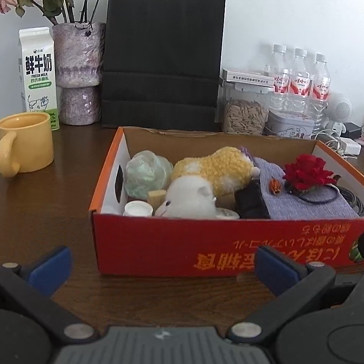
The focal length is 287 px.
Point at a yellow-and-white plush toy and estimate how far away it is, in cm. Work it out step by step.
Position in the image: (216, 170)
Opposite edges: (207, 156), (218, 196)
Span in pixels = √((218 - 207)² + (196 - 156)²) = 41 px
Physical span ≈ 5.0 cm
Distance = focal length · physical span / span in pixels = 287 · 5.0 / 41 = 35.0 cm
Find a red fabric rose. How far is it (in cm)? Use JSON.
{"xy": [307, 170], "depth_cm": 28.6}
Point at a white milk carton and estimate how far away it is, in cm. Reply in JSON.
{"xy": [37, 79], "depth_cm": 53.8}
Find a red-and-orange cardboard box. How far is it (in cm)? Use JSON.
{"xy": [242, 247], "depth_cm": 23.4}
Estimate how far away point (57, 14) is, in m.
0.518
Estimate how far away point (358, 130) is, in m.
0.678
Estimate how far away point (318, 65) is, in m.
0.633
